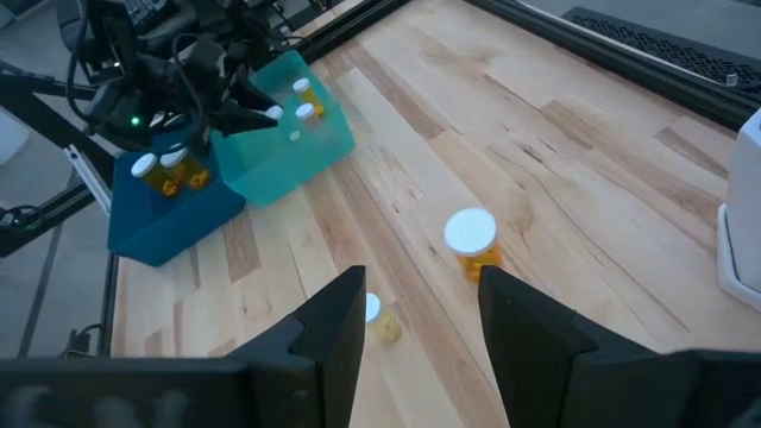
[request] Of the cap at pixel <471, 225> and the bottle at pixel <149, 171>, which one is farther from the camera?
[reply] The bottle
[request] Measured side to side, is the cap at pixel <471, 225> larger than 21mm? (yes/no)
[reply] Yes
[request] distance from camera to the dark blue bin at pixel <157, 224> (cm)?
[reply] ~51.0cm
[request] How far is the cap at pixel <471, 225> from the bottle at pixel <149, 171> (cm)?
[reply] ~53.9cm
